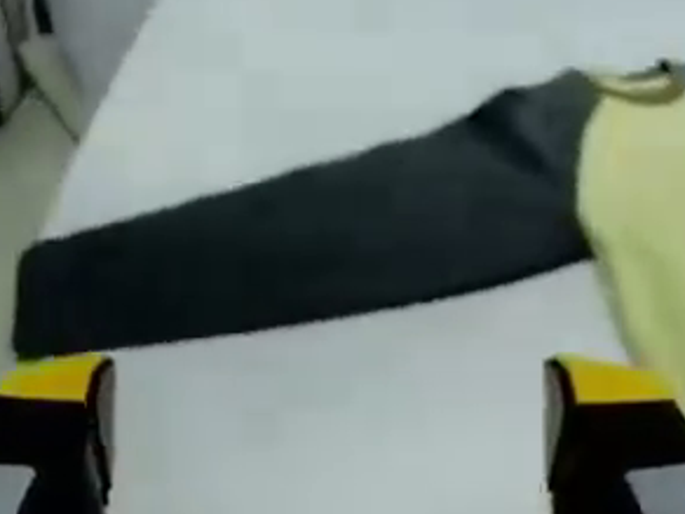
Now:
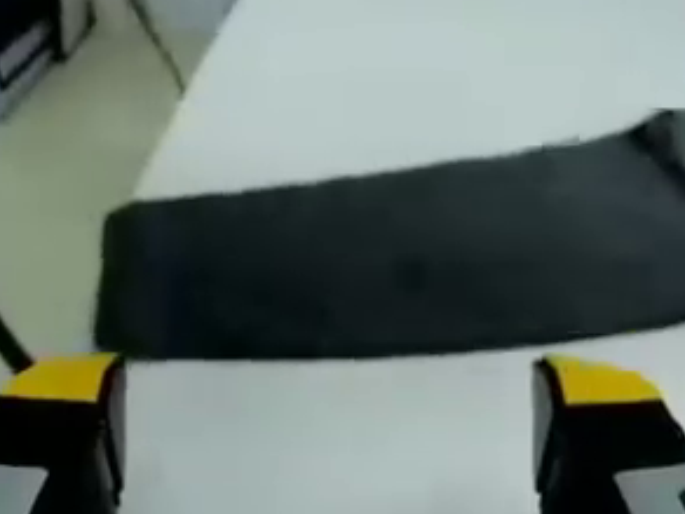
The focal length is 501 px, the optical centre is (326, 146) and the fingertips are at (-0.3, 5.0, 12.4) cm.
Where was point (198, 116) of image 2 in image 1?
[93, 160]
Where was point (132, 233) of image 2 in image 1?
[42, 264]
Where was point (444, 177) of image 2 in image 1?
[291, 184]
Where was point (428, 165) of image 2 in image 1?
[277, 175]
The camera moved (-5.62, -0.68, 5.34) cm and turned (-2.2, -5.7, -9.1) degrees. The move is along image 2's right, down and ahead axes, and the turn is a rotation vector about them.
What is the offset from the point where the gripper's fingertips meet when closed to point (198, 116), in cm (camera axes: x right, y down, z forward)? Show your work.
Same point in image 1: (93, 160)
Lens distortion: too large to triangulate
Depth ≈ 31.1 cm
Right of the camera ≈ -8.2 cm
Down from the camera ≈ -1.9 cm
Offset = (right, down, depth) - fingertips = (-8.2, -1.9, 31.1) - (-0.3, 5.0, 12.4) = (-7.9, -6.9, 18.7) cm
Between the fingers? no
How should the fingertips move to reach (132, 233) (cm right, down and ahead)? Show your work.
Same point in image 1: (42, 264)
Lens distortion: too large to triangulate
Depth ≈ 22.0 cm
Right of the camera ≈ -9.1 cm
Down from the camera ≈ 4.1 cm
Offset = (right, down, depth) - fingertips = (-9.1, 4.1, 22.0) - (-0.3, 5.0, 12.4) = (-8.8, -0.9, 9.6) cm
Between the fingers? no
